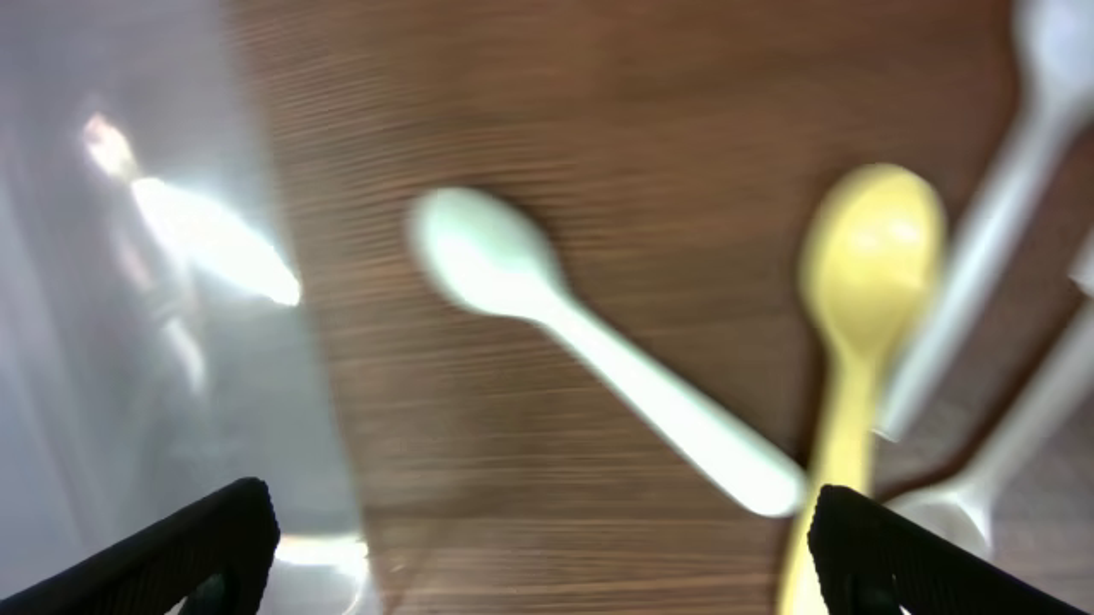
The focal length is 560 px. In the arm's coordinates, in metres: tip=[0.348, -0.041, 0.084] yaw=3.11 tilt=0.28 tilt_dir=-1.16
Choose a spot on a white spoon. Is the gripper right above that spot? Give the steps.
White spoon: at (484, 250)
Where the gripper would land: (578, 358)
Offset right in the picture ~ -0.031 m
Offset up in the picture ~ 0.036 m
Picture right, in the arm's axes = (cos(yaw), sin(yaw)) = (cos(3.11), sin(3.11)) = (-1.000, 0.032)
Picture up, in the arm's axes = (-sin(yaw), cos(yaw)) = (-0.032, -1.000)
Move = offset right * picture right + offset up * picture up = -0.031 * (-1.000, 0.032) + 0.036 * (-0.032, -1.000) = (0.030, -0.037) m
New position = tip + move = (0.348, -0.041) + (0.030, -0.037) = (0.378, -0.078) m
Distance to move = sqrt(0.030**2 + (-0.037)**2) = 0.048 m
Lined up (within 0.02 m)? 0.048 >= 0.02, so no
